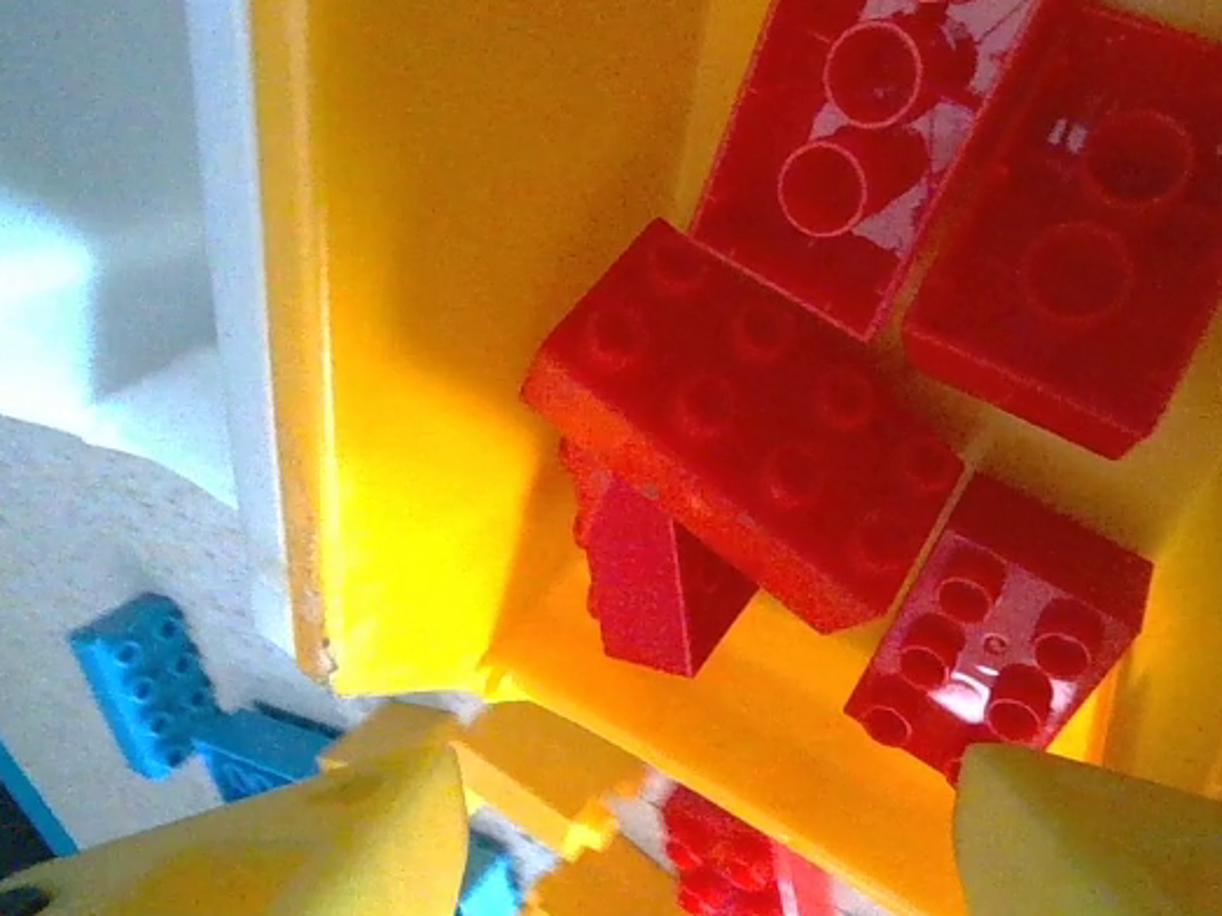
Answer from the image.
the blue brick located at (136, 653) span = 6.4 cm
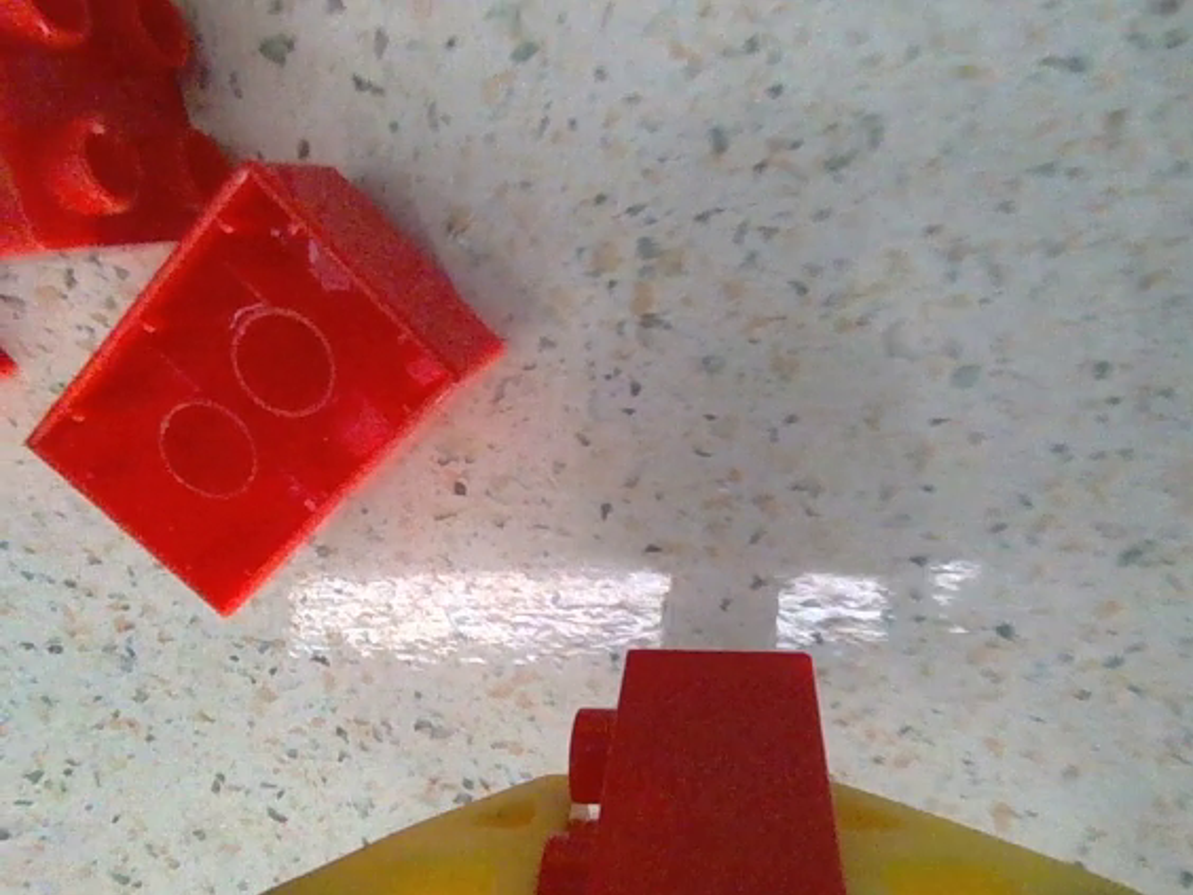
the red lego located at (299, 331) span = 5.0 cm
